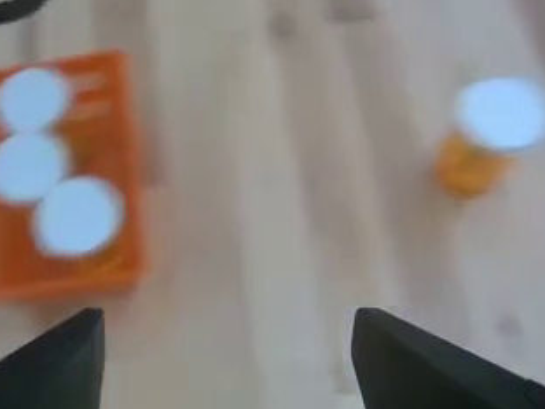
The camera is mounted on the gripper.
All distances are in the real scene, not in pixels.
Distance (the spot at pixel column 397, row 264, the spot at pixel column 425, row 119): 106 mm.
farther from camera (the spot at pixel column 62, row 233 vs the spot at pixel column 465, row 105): The spot at pixel column 465, row 105.
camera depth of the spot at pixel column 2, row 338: 324 mm.
